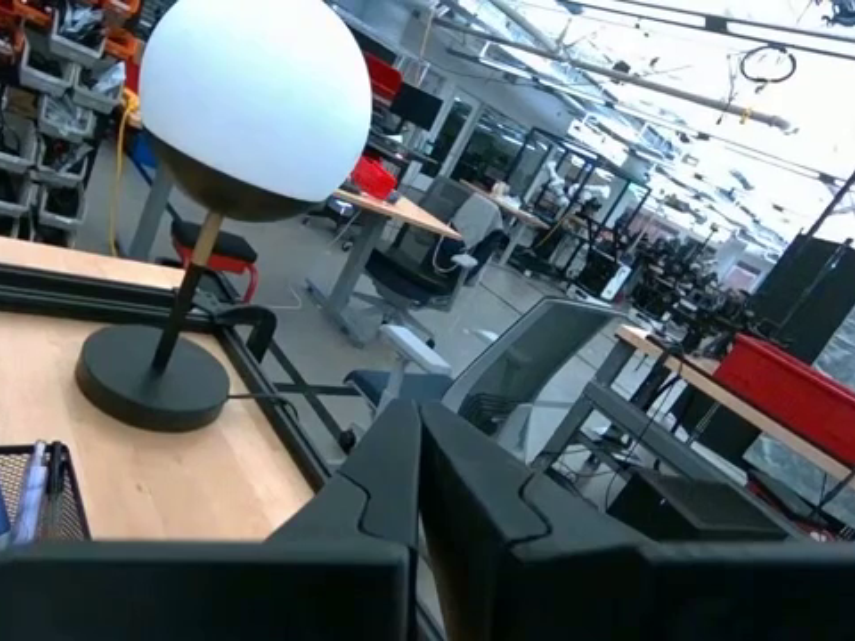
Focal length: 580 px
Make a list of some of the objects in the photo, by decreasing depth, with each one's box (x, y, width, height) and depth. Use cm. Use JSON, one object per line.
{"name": "black computer monitor", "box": [390, 84, 52, 46], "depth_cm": 450.7}
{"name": "gray mesh office chair", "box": [354, 176, 138, 166], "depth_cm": 330.3}
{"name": "red plastic bin", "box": [351, 157, 46, 42], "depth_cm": 290.9}
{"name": "red stool", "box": [171, 217, 87, 86], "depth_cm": 259.9}
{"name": "gray storage bin", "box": [39, 185, 47, 46], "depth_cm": 208.6}
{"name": "gray storage bin", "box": [37, 96, 59, 46], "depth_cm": 200.1}
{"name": "gray storage bin", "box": [34, 135, 55, 52], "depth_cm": 198.2}
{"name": "gray storage bin", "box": [71, 59, 50, 55], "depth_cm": 192.4}
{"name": "gray storage bin", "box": [20, 30, 58, 66], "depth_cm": 186.0}
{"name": "gray storage bin", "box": [50, 11, 55, 55], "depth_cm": 183.4}
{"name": "gray mesh office chair", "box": [344, 297, 279, 159], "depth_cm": 168.1}
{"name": "white globe table lamp", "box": [75, 0, 297, 431], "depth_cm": 43.0}

